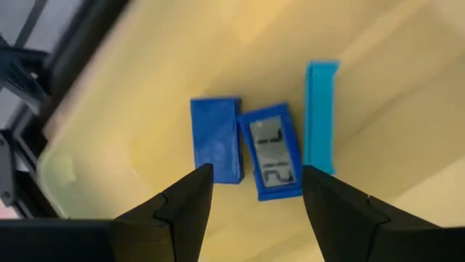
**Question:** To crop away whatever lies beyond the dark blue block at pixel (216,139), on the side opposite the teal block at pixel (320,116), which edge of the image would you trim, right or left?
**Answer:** left

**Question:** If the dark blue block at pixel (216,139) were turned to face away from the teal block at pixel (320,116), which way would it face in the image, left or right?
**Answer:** left

